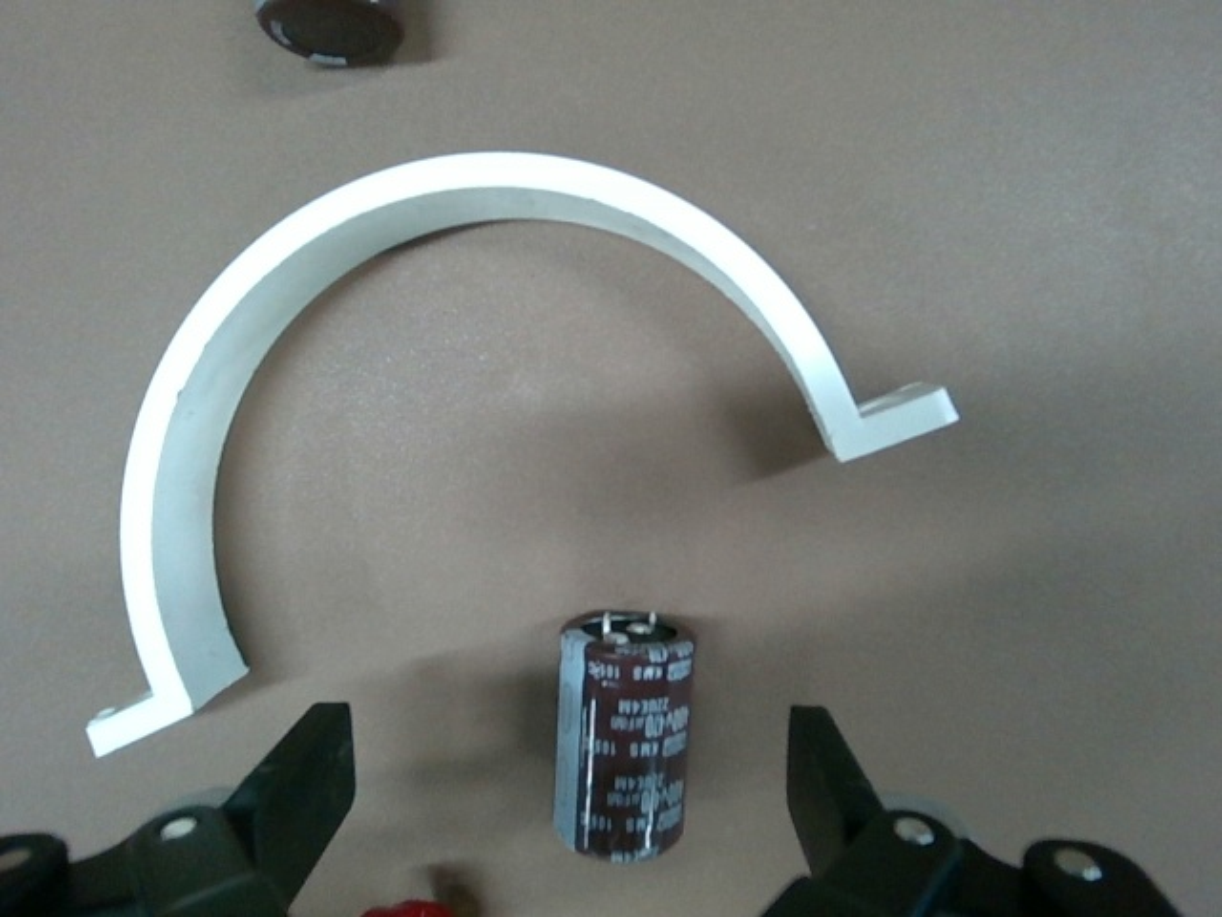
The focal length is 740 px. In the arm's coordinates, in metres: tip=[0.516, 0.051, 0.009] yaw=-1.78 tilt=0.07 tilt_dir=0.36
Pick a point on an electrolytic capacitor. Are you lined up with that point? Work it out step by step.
Electrolytic capacitor: pixel (625, 738)
Going straight down, the gripper lands at: (570, 746)
Error right in the image ≈ 0.013 m
Error up in the image ≈ 0.007 m
Image right, in the arm's axes = (cos(yaw), sin(yaw)) = (cos(-1.78), sin(-1.78)) = (-0.208, -0.978)
Image up, in the arm's axes = (-sin(yaw), cos(yaw)) = (0.978, -0.208)
Move = error right * image right + error up * image up = 0.013 * (-0.208, -0.978) + 0.007 * (0.978, -0.208) = (0.004, -0.014) m
Target = tip + move = (0.516, 0.051) + (0.004, -0.014) = (0.520, 0.037) m
Distance to move = sqrt(0.004^2 + (-0.014)^2) = 0.015 m
Lined up (within 0.02 m)? 0.015 < 0.02, so yes
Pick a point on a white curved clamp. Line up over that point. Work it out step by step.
White curved clamp: pixel (476, 190)
Going straight down, the gripper lands at: (570, 746)
Error right in the image ≈ -0.016 m
Error up in the image ≈ 0.119 m
Image right, in the arm's axes = (cos(yaw), sin(yaw)) = (cos(-1.78), sin(-1.78)) = (-0.208, -0.978)
Image up, in the arm's axes = (-sin(yaw), cos(yaw)) = (0.978, -0.208)
Move = error right * image right + error up * image up = -0.016 * (-0.208, -0.978) + 0.119 * (0.978, -0.208) = (0.120, -0.009) m
Target = tip + move = (0.516, 0.051) + (0.120, -0.009) = (0.636, 0.042) m
Distance to move = sqrt(0.120^2 + (-0.009)^2) = 0.120 m
Lined up already (within 0.02 m)? 0.120 >= 0.02, so no
